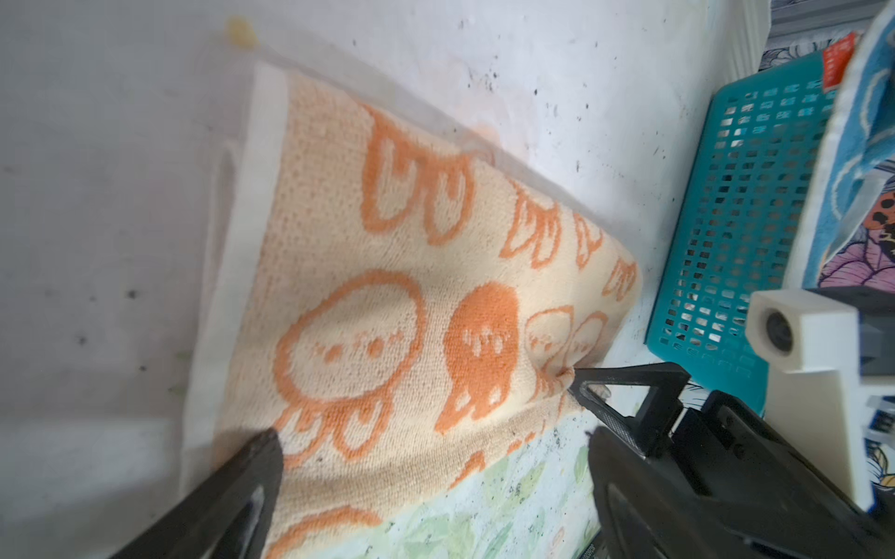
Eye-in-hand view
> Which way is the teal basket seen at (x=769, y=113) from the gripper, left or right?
right
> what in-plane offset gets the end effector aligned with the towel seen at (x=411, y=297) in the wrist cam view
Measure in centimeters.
left: 0.7 cm, then up: 3.3 cm
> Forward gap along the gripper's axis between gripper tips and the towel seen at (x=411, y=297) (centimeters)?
2.8 cm
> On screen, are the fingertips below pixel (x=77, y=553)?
no
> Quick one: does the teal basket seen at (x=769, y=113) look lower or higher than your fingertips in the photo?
higher
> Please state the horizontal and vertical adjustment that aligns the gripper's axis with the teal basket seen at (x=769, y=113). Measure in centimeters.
right: 31.5 cm, then up: 7.8 cm
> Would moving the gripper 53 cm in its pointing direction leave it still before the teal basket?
no
